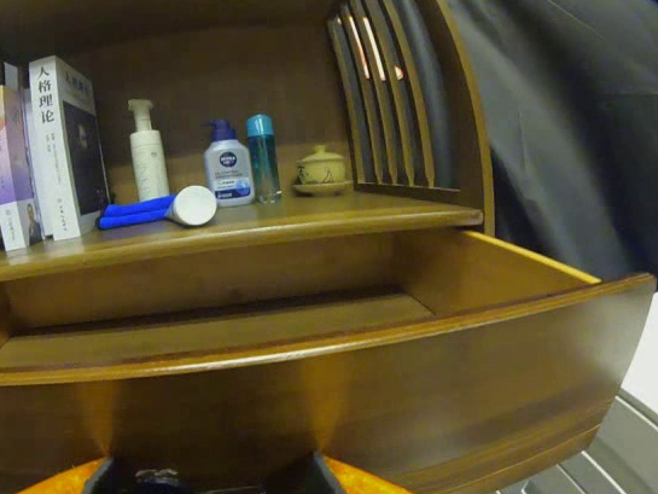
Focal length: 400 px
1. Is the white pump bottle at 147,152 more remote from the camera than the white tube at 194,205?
Yes
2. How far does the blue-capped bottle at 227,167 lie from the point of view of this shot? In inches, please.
The blue-capped bottle at 227,167 sits about 20.0 inches away.
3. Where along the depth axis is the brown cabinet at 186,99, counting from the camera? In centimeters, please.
It's 58.2 centimeters away.
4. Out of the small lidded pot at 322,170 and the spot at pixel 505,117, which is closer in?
Looks like the small lidded pot at 322,170.
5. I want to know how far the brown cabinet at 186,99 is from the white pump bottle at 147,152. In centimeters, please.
Best guess: 17.0 centimeters.
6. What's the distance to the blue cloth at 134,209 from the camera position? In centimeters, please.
43.3 centimeters.
